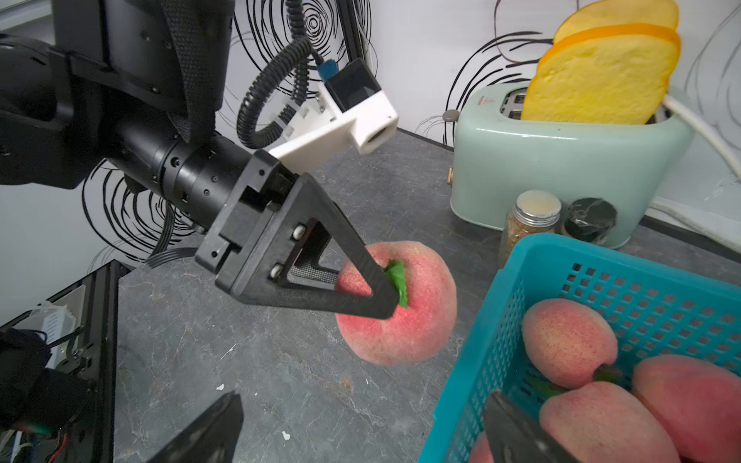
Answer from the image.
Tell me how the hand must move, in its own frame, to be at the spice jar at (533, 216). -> It's 17.7 centimetres right, 2.1 centimetres down and 18.7 centimetres forward.
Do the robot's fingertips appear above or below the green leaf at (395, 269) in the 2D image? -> The robot's fingertips appear below the green leaf at (395, 269) in the 2D image.
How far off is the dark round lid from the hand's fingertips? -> Looks like 29.2 centimetres.
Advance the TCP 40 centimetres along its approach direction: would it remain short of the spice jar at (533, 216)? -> No.
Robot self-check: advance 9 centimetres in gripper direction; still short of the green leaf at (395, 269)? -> No.
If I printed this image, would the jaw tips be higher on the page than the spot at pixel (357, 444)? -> Yes.
